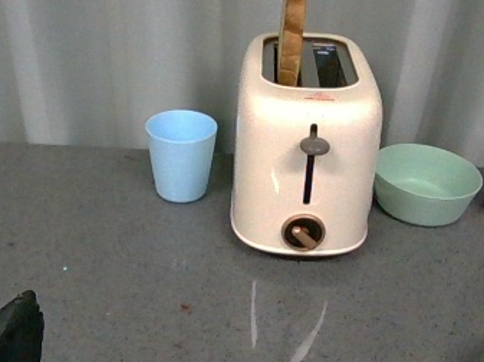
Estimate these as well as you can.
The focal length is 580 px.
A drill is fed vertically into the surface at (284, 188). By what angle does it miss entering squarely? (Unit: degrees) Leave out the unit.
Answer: 89
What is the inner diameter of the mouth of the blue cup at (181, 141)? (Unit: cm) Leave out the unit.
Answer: 7
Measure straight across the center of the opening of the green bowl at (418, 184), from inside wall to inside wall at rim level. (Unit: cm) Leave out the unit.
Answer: 12
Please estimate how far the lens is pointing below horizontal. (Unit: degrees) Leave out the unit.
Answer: 30
